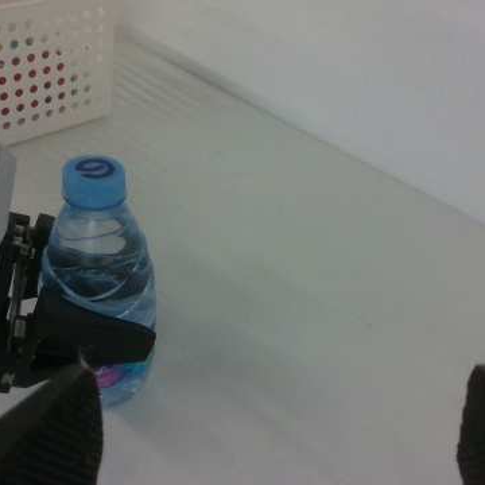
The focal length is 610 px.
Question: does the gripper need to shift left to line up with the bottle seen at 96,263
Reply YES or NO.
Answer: YES

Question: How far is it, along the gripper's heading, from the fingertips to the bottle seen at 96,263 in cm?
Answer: roughly 19.1 cm

